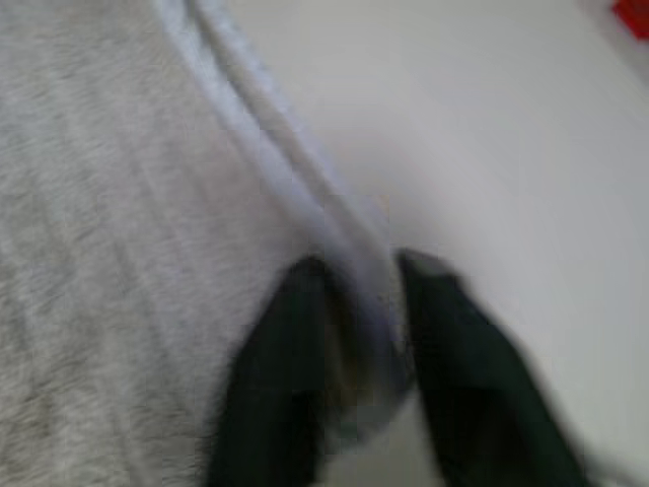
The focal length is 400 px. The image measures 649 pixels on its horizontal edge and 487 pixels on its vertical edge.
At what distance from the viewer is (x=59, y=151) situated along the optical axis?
10.1 centimetres

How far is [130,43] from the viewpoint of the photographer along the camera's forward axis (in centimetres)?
11.1

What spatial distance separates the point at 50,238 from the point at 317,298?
0.217 ft

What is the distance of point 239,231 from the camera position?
0.097 metres

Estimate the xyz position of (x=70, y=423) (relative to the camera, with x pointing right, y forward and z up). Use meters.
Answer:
(-0.049, 0.078, -0.036)

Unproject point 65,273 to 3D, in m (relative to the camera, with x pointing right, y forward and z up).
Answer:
(-0.058, 0.091, -0.007)

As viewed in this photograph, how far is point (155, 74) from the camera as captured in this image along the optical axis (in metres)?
0.109

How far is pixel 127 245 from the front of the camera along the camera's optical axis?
95 mm

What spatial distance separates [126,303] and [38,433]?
29mm

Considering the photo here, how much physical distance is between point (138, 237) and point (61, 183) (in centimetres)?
2.5

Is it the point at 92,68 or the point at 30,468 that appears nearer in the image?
the point at 30,468

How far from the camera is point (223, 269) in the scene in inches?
3.67

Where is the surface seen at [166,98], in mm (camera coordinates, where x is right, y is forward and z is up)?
(-41, 107, 39)

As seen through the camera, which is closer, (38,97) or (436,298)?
(436,298)

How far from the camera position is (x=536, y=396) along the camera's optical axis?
0.063 meters

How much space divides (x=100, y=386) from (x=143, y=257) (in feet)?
0.096

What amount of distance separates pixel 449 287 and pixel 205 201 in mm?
61

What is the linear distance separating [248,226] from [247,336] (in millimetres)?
33

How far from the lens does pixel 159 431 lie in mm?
80

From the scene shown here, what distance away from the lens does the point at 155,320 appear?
3.50 inches
